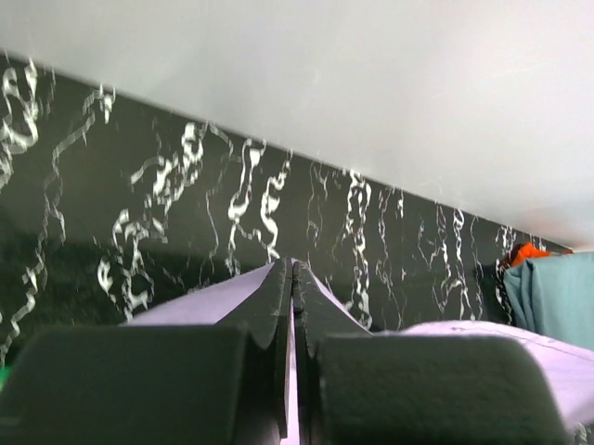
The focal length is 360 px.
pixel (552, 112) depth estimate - 0.348m
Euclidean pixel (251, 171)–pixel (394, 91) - 0.187m
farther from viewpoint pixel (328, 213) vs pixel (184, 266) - pixel (328, 213)
